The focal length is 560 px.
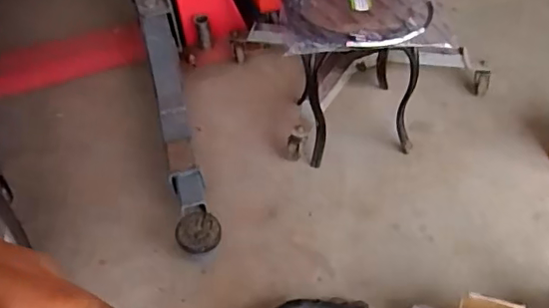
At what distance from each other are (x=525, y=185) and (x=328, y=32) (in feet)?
2.354

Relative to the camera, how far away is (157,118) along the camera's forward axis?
1762 mm

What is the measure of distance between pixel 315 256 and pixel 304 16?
2.036 feet

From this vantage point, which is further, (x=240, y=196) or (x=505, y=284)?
(x=240, y=196)

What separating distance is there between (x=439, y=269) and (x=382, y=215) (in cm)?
21.8

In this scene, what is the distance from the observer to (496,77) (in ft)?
6.627

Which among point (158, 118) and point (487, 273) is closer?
point (487, 273)

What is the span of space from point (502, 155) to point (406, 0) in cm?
55.4

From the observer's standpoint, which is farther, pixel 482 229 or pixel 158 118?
pixel 158 118

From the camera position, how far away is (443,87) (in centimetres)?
182.5

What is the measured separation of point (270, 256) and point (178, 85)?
62.0cm

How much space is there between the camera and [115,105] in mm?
1882

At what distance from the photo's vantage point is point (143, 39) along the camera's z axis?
197.8 cm

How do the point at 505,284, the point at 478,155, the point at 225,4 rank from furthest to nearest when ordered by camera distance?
the point at 225,4 → the point at 478,155 → the point at 505,284

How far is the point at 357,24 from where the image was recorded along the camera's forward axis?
4.546 ft

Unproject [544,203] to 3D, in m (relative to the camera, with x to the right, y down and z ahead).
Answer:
(0.746, 0.140, 1.533)

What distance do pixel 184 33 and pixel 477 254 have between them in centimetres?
124.0

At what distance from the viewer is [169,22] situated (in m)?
1.977

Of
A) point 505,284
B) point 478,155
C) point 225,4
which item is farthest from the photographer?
point 225,4

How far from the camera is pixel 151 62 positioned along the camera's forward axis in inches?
74.96

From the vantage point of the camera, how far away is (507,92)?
2006 mm

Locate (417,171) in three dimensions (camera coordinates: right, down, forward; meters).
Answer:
(0.420, 0.055, 1.633)

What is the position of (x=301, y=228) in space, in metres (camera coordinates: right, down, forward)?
(0.077, 0.209, 1.532)
